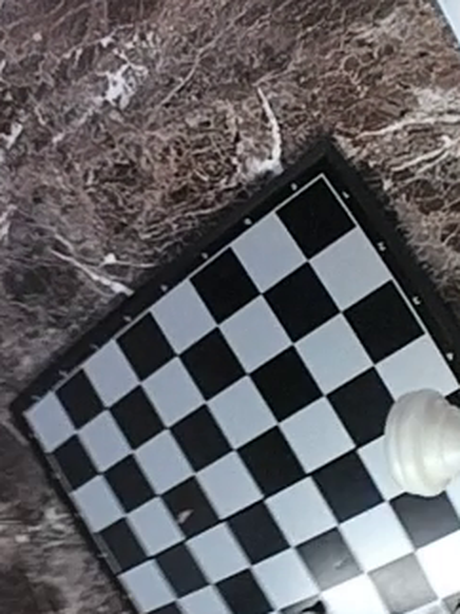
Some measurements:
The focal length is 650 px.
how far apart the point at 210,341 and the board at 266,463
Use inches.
2.9 inches
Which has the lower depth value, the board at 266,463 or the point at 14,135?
the board at 266,463
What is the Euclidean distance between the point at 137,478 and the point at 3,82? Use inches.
11.7 inches
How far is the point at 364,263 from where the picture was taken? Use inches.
12.8 inches
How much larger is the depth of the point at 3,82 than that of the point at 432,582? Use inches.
5.0 inches
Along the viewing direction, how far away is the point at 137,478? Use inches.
15.3 inches
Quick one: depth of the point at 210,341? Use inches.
14.3 inches
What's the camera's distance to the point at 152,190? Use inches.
15.5 inches
